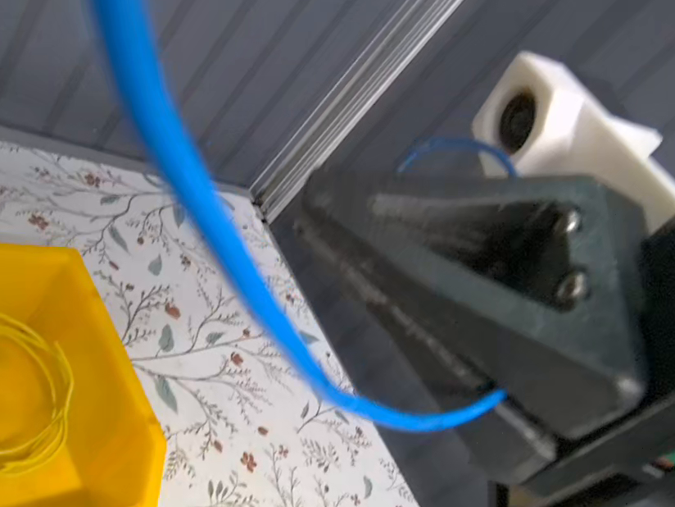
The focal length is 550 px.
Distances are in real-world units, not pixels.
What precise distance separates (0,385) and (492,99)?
0.331 m

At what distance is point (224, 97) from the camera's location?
0.668m

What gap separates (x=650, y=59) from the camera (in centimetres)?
57.5

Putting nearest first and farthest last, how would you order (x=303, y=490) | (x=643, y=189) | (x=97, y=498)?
(x=643, y=189)
(x=97, y=498)
(x=303, y=490)

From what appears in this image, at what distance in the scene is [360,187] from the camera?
0.129m

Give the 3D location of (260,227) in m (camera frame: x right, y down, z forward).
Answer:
(-0.100, -0.026, 0.734)

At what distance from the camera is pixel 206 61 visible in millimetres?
618

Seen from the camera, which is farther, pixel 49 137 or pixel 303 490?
pixel 49 137

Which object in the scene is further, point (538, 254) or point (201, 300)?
point (201, 300)

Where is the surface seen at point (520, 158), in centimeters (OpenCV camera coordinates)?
(6.1, -2.8, 19.2)

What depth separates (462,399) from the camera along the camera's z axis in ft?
0.398

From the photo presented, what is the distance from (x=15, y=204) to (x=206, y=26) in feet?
0.813

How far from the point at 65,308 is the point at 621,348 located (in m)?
0.343

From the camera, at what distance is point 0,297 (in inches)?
13.53

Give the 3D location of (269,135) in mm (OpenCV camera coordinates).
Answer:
(-89, -138, 759)

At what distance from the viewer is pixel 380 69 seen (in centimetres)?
73.2

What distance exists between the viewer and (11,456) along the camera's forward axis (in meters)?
0.324

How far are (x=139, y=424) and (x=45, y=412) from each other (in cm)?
8.5

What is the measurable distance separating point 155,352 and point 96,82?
0.858ft

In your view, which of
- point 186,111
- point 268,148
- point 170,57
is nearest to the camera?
point 170,57

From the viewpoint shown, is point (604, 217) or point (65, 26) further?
point (65, 26)

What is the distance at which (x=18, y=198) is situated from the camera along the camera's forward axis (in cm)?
47.1

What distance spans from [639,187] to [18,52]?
20.24 inches
